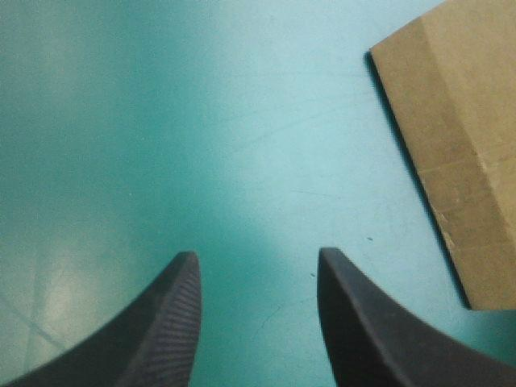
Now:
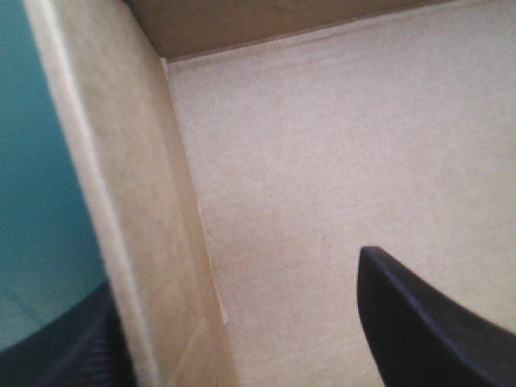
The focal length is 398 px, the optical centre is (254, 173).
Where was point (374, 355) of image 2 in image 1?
on the gripper
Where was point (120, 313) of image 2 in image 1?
on the gripper
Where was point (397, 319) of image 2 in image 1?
on the gripper
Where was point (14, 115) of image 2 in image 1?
out of view
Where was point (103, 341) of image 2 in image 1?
on the gripper
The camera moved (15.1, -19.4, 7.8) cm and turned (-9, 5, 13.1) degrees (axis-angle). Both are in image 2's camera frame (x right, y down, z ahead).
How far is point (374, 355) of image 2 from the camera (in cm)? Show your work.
Match in image 1: it moves with the camera, so can't triangulate
Estimated depth ≈ 10.8 cm
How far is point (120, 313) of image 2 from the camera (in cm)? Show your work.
Match in image 1: it moves with the camera, so can't triangulate
Estimated depth ≈ 8.9 cm
